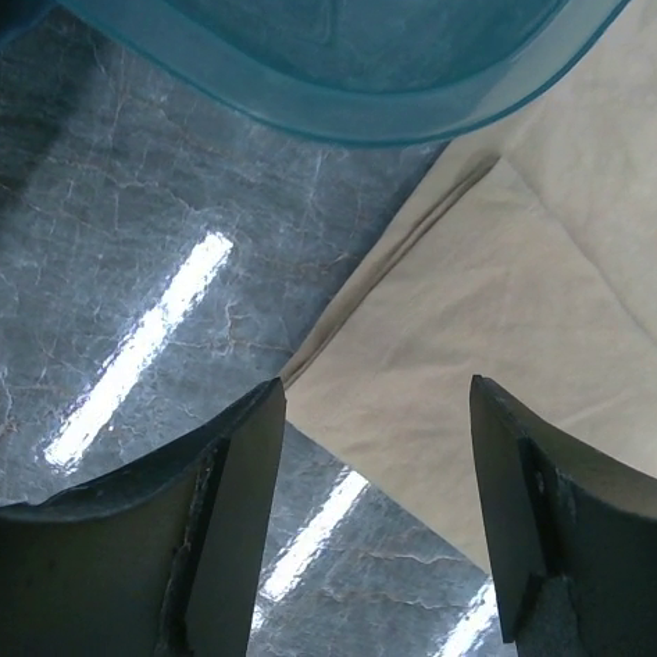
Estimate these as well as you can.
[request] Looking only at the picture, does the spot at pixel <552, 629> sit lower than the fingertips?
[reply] yes
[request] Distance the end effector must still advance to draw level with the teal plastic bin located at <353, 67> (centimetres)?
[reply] 12.4 centimetres
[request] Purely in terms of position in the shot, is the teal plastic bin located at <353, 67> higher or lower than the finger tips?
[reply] higher
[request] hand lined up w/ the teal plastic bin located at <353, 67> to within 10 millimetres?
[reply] no
